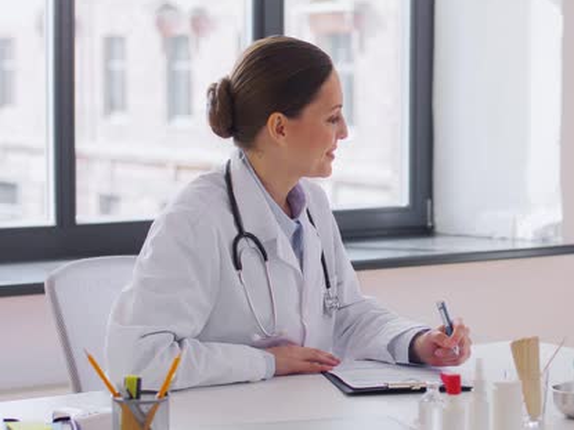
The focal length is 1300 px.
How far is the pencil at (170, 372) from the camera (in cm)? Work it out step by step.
Opposite edges: (182, 352), (159, 399)
Actual span across the view: about 6.7 cm
Span in the image = sqrt((182 - 159)^2 + (399 - 352)^2) = 52 px
Distance from the camera = focal length * actual span / span in the image = 1300 * 6.7 / 52 = 167.5 cm
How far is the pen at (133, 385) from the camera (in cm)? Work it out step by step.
Opposite edges: (132, 374), (132, 399)
Actual span across the view: about 3.1 cm
Span in the image = 399 - 374 = 25 px
Distance from the camera = focal length * actual span / span in the image = 1300 * 3.1 / 25 = 161.2 cm
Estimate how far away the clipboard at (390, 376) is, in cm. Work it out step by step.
Opposite edges: (325, 378), (440, 378)
Actual span across the view: about 20.0 cm
Span in the image = 440 - 325 = 115 px
Distance from the camera = focal length * actual span / span in the image = 1300 * 20.0 / 115 = 226.1 cm
